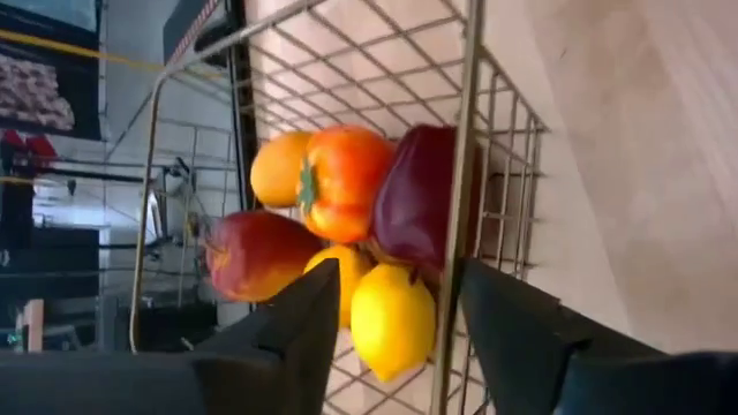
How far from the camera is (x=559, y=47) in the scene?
0.20 meters

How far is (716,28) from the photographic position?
0.16m

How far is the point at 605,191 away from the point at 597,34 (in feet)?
0.27

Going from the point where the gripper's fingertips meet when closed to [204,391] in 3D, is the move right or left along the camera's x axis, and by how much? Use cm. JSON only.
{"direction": "left", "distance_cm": 2.7}

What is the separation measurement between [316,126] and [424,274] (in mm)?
169

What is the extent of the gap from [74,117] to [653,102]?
5006 millimetres

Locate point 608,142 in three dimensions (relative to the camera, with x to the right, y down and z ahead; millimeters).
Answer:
(116, -34, 182)

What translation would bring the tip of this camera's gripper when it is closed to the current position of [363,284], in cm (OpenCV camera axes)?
(-1.5, 2.7, 12.5)

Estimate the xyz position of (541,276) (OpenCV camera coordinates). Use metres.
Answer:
(0.091, 0.035, 0.201)

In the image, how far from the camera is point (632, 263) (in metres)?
0.17

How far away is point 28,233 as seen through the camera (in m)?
2.25

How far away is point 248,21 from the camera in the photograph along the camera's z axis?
1.451 feet

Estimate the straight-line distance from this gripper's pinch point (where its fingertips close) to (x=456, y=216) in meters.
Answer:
0.02

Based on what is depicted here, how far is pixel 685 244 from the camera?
16.0cm

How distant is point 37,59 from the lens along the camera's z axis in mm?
3703

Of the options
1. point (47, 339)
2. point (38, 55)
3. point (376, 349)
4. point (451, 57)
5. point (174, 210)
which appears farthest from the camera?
point (38, 55)

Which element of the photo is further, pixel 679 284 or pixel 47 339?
pixel 47 339

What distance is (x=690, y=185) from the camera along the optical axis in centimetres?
16.0

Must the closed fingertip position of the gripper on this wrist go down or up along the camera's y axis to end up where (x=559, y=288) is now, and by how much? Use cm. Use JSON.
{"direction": "down", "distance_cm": 2.2}

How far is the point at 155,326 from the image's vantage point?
205.2 cm

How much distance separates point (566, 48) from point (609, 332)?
18.3cm

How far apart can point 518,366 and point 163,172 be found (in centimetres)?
312.3

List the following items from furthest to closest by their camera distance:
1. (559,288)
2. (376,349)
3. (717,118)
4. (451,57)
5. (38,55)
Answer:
(38,55), (451,57), (376,349), (559,288), (717,118)

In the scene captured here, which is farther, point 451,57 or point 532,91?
point 451,57

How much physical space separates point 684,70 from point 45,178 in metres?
3.12

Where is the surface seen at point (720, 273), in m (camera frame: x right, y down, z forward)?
(0.143, 0.026, 0.152)

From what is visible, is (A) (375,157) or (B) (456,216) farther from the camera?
(A) (375,157)
